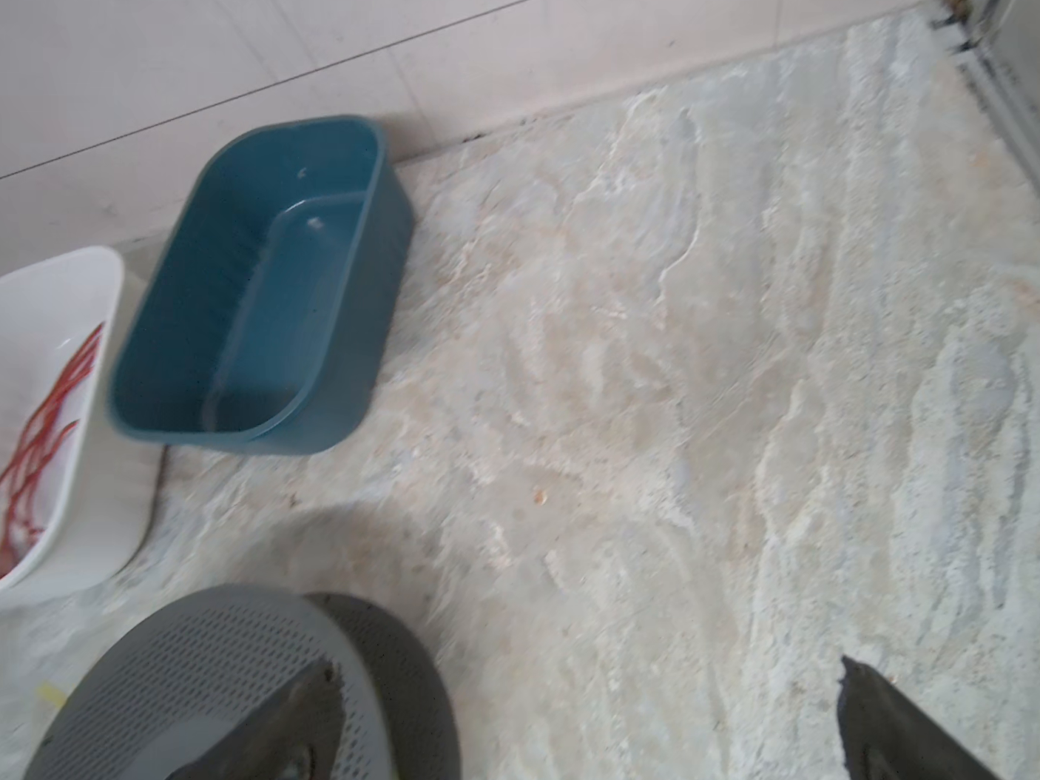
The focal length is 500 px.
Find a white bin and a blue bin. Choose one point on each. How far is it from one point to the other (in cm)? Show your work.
White bin: at (12, 338), depth ≈ 41.2 cm
Blue bin: at (248, 362), depth ≈ 39.0 cm
Offset in the image plane ≈ 21.1 cm
Depth offset = 41.2 − 39.0 = 2.2 cm
Straight-line distance = √(offset in the image plane² + depth offset²) = √(21.1² + 2.2²) = 21.2 cm
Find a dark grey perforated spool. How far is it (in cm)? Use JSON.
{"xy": [219, 649], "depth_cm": 24.9}
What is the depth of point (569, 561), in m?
0.290
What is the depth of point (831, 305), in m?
0.313
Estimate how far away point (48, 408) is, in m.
0.415
